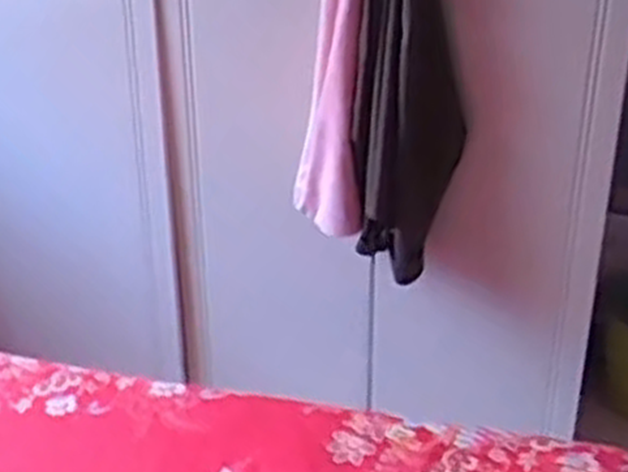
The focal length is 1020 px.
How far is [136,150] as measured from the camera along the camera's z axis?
183.2cm

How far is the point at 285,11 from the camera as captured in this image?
158.4 cm

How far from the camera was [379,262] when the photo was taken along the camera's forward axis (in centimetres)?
167.9

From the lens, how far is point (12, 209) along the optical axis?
2.016 metres

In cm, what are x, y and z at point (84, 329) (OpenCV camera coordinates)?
(-46.6, 18.8, 210.5)

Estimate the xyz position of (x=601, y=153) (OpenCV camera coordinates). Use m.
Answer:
(0.431, -0.124, 1.520)

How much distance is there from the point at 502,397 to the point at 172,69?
2.677 feet

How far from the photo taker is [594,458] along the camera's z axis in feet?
4.240

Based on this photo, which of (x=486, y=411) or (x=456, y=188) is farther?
(x=486, y=411)

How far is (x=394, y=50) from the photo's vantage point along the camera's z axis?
154.8 cm

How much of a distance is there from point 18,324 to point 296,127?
849 millimetres

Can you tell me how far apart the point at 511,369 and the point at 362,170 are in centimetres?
46.1

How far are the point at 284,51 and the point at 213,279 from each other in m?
0.510

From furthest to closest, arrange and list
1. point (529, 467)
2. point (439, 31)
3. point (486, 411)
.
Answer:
1. point (486, 411)
2. point (439, 31)
3. point (529, 467)

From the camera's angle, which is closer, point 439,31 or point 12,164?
point 439,31

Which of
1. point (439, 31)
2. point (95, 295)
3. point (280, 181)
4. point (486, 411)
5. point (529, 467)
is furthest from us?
point (95, 295)

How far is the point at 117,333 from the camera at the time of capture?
6.831 ft

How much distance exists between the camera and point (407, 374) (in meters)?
1.850

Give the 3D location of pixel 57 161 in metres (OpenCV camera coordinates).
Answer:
(-0.475, -0.140, 1.918)

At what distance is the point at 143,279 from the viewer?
1.999m

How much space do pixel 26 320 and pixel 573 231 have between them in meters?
1.141

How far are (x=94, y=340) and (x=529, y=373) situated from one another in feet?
2.908

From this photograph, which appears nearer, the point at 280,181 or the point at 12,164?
the point at 280,181
